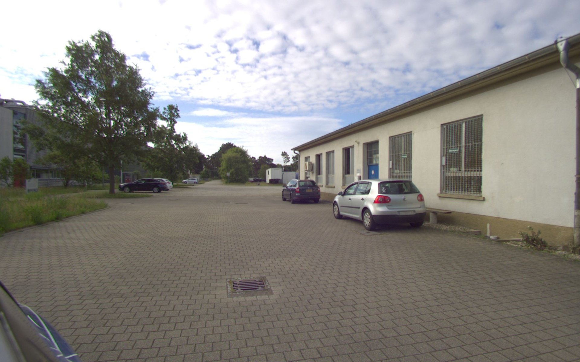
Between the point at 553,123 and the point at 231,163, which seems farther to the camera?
the point at 231,163

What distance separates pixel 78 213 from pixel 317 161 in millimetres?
15643

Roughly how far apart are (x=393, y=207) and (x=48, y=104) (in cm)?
2226

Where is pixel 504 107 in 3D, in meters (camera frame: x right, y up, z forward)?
(5.58, 1.79, 7.69)

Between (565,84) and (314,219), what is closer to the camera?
(565,84)

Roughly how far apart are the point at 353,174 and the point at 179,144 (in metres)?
40.1

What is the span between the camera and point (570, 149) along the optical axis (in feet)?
20.5

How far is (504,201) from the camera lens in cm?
771

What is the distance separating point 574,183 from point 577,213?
0.59 m

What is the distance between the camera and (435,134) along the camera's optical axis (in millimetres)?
10154

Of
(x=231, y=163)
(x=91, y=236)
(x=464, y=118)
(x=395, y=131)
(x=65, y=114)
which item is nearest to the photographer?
(x=91, y=236)

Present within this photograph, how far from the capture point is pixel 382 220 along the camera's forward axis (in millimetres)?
8355

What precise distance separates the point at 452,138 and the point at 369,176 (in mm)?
5757

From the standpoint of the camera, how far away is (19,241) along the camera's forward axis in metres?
7.08

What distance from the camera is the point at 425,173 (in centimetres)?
1065

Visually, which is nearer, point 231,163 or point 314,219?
point 314,219

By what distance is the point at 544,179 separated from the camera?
672 centimetres

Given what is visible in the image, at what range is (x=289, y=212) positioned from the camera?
46.4 feet

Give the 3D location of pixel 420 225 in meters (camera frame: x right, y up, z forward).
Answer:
(3.99, -1.31, 8.91)

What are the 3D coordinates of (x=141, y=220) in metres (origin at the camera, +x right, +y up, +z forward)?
(-5.29, -1.44, 11.09)

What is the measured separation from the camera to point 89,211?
1295 cm

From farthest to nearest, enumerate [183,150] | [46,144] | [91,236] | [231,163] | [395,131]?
[231,163] → [183,150] → [46,144] → [395,131] → [91,236]

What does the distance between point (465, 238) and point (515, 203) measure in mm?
1482
